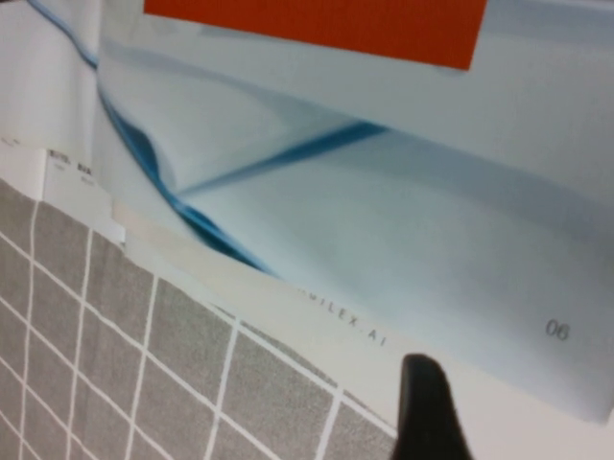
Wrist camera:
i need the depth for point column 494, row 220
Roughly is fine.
14 cm
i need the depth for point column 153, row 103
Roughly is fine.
21 cm
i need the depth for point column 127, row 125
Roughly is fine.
22 cm
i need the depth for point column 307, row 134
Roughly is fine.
17 cm
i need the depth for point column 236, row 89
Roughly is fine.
18 cm
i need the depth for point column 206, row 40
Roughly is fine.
19 cm
